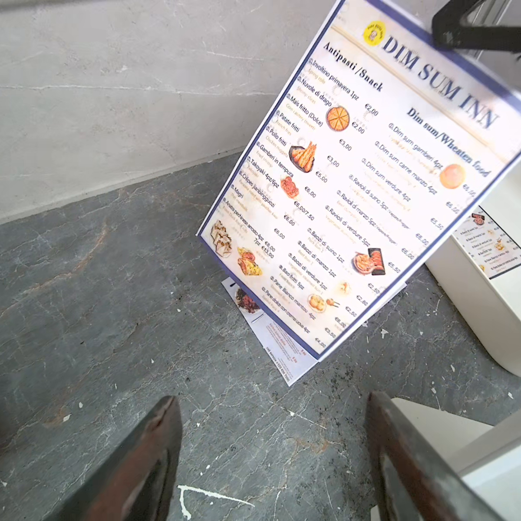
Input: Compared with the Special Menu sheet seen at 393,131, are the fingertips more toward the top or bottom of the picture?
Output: Bottom.
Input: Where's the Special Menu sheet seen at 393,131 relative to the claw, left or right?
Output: Right.
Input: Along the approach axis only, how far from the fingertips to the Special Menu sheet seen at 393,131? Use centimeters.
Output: Roughly 16.0 centimeters.
